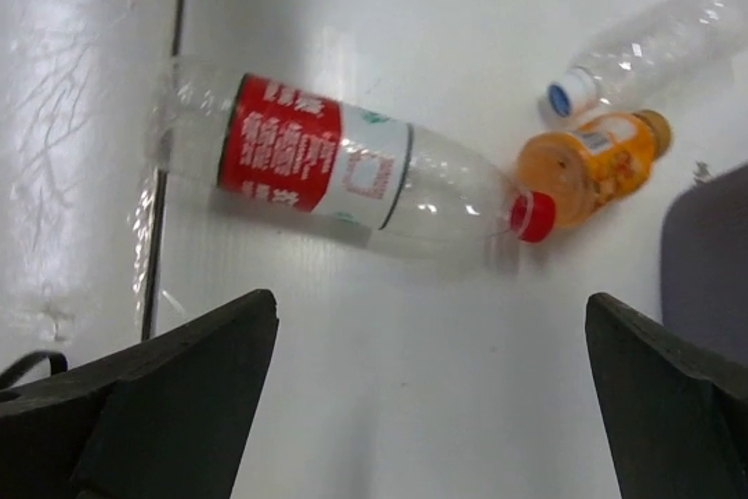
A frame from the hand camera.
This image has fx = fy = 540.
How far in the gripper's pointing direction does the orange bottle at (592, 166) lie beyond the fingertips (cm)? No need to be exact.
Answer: 15
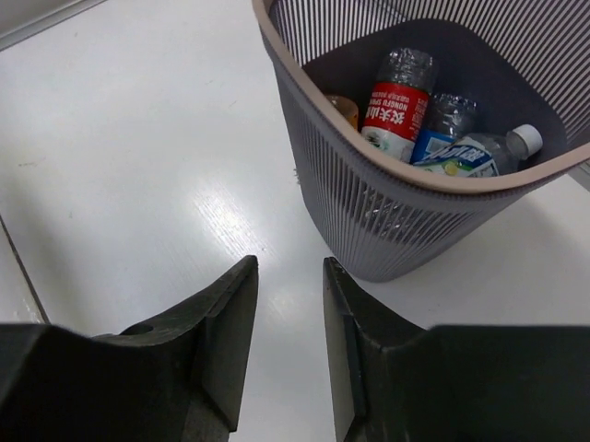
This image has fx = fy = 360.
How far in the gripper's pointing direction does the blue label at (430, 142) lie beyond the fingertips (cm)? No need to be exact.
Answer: 24
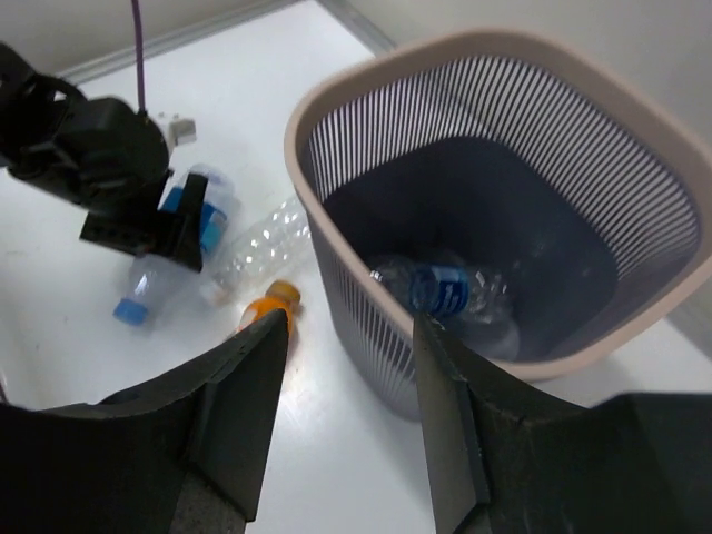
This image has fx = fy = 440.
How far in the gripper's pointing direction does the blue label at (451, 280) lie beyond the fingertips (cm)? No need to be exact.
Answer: 20
